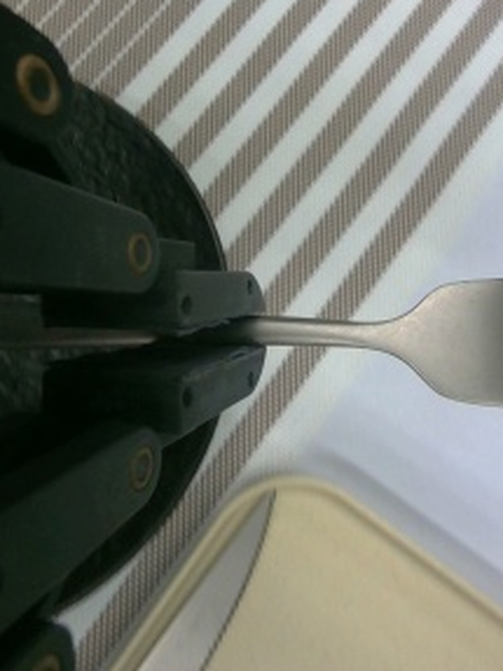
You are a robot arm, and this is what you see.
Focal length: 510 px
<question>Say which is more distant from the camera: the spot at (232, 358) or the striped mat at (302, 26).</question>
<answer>the striped mat at (302, 26)</answer>
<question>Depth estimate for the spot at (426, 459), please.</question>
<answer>~20.2 centimeters</answer>
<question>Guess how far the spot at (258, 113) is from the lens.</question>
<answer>~21.2 centimeters</answer>
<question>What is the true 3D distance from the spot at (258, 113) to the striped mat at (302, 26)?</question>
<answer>~4.7 centimeters</answer>
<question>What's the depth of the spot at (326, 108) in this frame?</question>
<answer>~21.3 centimeters</answer>
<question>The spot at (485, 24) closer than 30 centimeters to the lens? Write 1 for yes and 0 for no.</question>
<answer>1</answer>
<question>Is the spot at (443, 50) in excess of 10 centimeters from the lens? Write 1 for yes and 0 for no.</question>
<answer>1</answer>
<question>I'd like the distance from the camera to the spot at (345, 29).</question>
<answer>~21.6 centimeters</answer>
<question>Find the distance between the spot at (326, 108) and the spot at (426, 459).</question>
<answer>~15.1 centimeters</answer>
